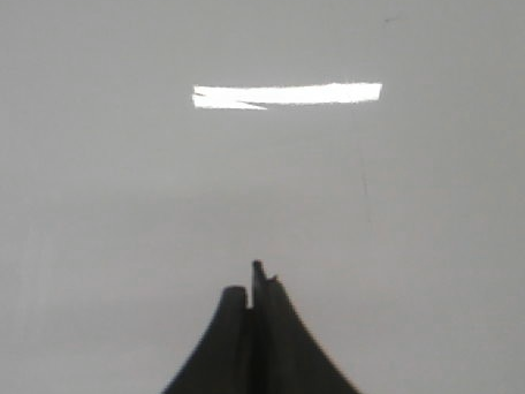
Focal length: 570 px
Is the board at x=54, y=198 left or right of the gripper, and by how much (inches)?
Left: 4.7 in.

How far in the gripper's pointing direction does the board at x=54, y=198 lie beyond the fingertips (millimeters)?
About 215 mm.

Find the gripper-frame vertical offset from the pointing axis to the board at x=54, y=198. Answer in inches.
Down: 2.5 in.

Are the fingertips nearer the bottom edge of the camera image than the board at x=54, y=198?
Yes.

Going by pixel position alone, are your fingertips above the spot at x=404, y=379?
Yes.

